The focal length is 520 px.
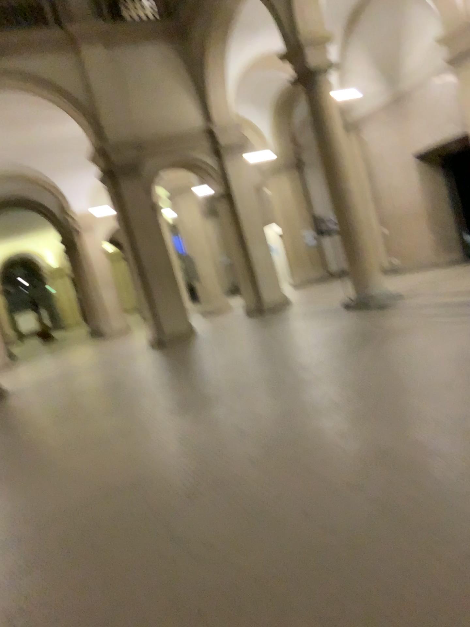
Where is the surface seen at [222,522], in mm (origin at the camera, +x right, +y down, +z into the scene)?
(-57, 1116, 2711)

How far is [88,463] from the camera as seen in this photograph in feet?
13.6

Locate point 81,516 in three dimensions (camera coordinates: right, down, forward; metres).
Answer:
(-0.95, 1.31, 3.25)

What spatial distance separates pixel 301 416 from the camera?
393 cm

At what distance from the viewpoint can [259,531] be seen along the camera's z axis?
8.28 ft

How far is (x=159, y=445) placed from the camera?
13.4 feet

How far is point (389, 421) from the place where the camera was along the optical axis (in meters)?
3.38

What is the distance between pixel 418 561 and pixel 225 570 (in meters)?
0.82

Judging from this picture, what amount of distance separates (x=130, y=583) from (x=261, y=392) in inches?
101

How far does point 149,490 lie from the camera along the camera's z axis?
336 cm

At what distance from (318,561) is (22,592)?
149 centimetres

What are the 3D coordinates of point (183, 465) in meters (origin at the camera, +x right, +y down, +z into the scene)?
(-0.35, 1.10, 3.61)

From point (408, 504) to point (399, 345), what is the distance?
2.74 metres

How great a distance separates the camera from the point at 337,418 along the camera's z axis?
12.0ft

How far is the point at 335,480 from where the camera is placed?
9.25ft

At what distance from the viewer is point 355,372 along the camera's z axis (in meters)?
4.59

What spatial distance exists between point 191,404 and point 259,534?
8.28ft
